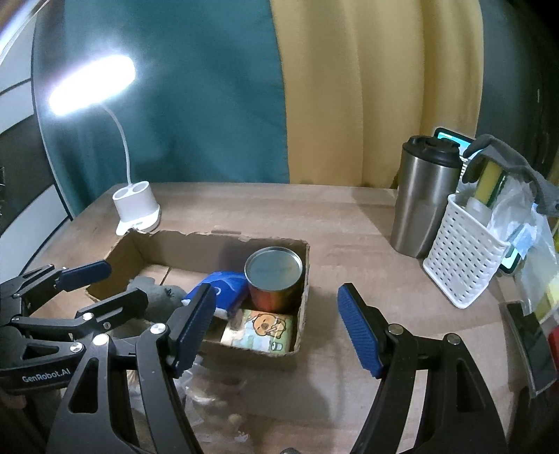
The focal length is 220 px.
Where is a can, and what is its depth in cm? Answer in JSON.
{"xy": [274, 268], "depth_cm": 20.2}
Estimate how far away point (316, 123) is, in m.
0.377
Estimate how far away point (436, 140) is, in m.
0.210
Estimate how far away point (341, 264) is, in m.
0.289
